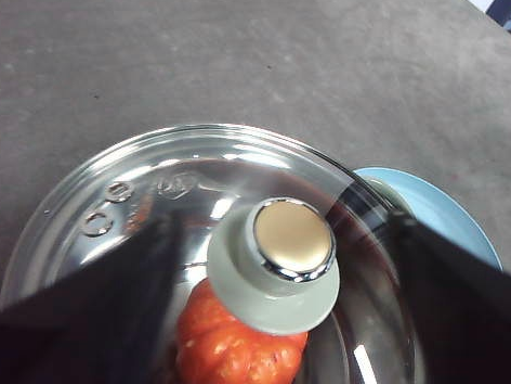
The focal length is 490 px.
The orange pumpkin located at (221,350) - right of the hand or not? (Y/N)

N.

Is the orange pumpkin located at (221,350) beyond where the jaws end up after a 22 cm advance along their pointing direction? (Y/N)

N.

Up-down offset from the TCP line to the orange pumpkin located at (221,350), per the wrist camera? Answer in a sentence.

Moving 13.4 cm down aligns it.

